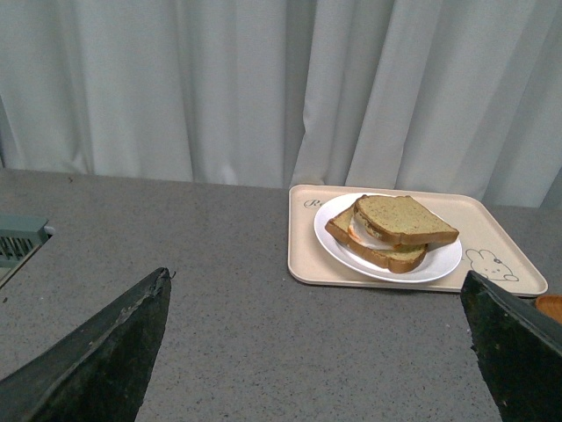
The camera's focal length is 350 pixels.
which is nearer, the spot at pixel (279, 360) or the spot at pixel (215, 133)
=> the spot at pixel (279, 360)
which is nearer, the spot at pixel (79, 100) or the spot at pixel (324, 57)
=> the spot at pixel (324, 57)
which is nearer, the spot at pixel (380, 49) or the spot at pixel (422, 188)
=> the spot at pixel (380, 49)
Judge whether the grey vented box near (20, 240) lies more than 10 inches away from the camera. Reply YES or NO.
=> YES
